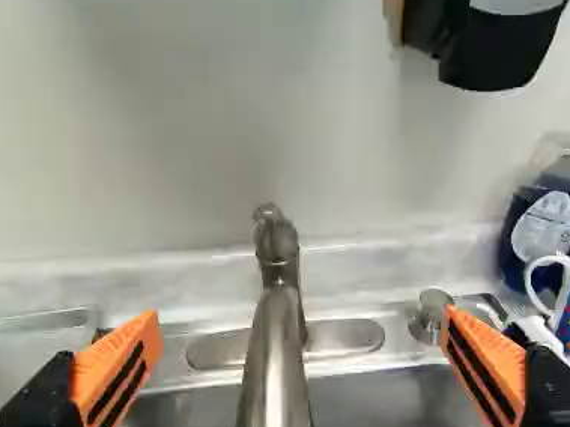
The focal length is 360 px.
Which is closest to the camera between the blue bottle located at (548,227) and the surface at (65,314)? The blue bottle located at (548,227) is closest.
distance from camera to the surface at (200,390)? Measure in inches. It's about 17.2 inches away.
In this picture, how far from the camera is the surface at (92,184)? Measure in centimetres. Depth: 45.1 centimetres.
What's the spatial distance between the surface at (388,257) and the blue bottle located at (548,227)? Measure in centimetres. Looks like 19.8 centimetres.
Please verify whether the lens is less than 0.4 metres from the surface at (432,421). No
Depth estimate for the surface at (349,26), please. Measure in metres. About 0.374 metres from the camera.
